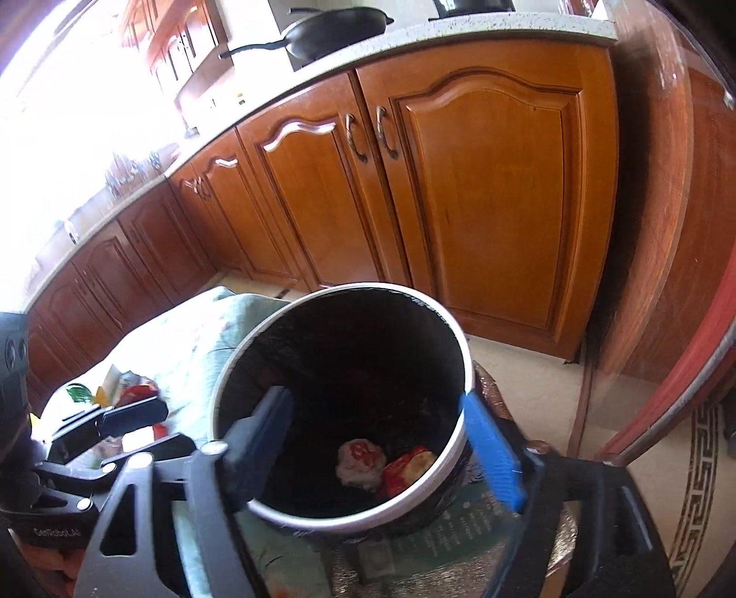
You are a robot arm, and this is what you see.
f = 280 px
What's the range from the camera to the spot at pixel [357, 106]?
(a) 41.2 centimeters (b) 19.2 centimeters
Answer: (a)
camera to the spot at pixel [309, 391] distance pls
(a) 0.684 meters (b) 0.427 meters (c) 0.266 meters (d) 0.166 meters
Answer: (c)
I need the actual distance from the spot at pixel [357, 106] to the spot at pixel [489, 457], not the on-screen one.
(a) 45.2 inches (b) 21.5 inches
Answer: (b)
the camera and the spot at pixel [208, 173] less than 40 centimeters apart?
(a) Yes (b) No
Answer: (b)
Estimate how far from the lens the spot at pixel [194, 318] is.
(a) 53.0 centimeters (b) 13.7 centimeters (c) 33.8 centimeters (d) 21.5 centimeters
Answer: (c)
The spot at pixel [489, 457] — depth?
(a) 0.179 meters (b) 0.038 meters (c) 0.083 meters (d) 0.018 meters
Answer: (c)
